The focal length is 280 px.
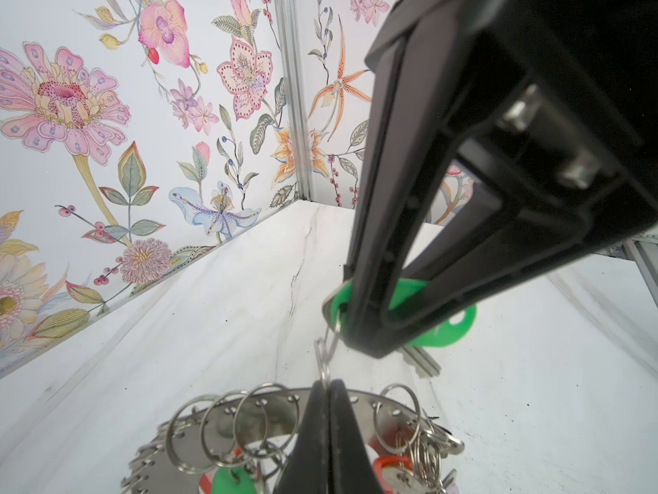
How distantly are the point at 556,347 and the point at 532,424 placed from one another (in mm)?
113

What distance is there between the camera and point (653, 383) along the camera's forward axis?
0.290m

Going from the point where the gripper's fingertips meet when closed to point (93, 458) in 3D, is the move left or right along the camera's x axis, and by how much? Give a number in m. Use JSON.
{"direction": "left", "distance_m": 0.229}

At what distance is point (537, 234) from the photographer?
0.238ft

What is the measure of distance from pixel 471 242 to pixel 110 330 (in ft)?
1.679

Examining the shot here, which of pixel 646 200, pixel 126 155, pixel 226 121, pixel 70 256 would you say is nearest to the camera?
pixel 646 200

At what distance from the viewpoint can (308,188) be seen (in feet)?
2.796

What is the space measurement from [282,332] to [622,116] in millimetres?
382

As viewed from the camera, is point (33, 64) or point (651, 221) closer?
point (651, 221)

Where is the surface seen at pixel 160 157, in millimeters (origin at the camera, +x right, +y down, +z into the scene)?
(-310, -154, 506)

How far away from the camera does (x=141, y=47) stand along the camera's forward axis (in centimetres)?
44.5

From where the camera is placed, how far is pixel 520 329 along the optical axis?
360 millimetres

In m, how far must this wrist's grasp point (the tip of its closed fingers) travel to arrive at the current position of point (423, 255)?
0.057

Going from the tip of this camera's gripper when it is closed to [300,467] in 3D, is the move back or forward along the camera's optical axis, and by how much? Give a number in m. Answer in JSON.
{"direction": "back", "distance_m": 0.033}

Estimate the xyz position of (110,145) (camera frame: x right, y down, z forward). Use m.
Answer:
(-0.350, -0.153, 0.439)

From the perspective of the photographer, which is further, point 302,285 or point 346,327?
point 302,285

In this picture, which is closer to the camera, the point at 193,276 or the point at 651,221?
the point at 651,221

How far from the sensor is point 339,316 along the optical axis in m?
0.086

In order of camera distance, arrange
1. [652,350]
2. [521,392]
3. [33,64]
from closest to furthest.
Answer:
[521,392] < [652,350] < [33,64]

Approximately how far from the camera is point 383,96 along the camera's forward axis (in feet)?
0.236

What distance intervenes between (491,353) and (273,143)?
25.31 inches

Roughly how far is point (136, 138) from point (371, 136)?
53.5 centimetres

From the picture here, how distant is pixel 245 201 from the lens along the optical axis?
27.25 inches

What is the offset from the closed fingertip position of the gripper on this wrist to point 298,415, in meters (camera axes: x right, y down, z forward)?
(-0.011, 0.014, 0.017)

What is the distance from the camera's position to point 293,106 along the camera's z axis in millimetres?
744

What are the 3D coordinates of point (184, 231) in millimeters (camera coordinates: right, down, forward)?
(-299, -31, 574)

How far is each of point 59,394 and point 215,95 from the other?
52.2 centimetres
